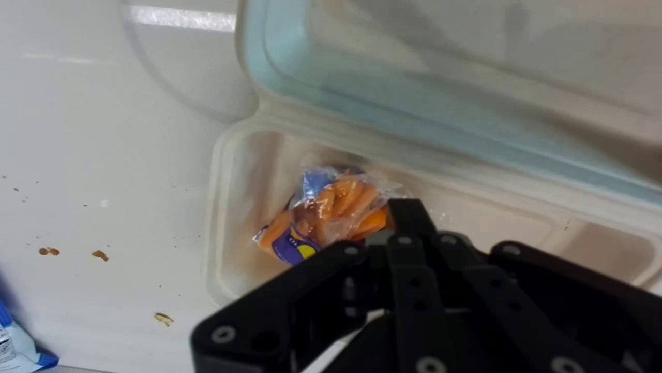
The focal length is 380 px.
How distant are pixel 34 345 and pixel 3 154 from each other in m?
0.28

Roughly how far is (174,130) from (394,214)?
148mm

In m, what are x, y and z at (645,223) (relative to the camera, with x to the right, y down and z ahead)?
(0.143, 0.016, 0.174)

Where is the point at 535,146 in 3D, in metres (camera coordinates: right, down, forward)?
(0.094, -0.019, 0.177)

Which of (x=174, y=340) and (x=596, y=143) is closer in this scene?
(x=596, y=143)

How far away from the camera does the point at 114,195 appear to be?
26.6cm

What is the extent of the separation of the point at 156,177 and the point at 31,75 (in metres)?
0.09

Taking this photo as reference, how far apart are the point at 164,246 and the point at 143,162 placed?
8.0cm

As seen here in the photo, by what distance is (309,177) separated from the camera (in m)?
0.21

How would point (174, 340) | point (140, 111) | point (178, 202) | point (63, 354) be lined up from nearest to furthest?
point (140, 111)
point (178, 202)
point (174, 340)
point (63, 354)

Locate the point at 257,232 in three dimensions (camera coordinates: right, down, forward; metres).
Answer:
(-0.054, 0.031, 0.270)

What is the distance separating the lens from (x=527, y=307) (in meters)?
0.09

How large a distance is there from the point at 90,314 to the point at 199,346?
0.37m

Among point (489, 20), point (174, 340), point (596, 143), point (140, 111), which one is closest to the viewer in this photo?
point (489, 20)

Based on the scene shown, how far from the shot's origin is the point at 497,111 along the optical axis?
0.18 metres

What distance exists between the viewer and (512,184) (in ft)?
0.56

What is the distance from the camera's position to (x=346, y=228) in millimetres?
215

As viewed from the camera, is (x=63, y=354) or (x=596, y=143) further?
(x=63, y=354)

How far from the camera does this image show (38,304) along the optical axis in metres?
0.37

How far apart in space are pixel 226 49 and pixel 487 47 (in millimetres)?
125

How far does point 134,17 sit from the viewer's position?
0.19 m

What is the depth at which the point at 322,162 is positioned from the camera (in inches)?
8.96

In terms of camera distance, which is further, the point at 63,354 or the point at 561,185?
the point at 63,354
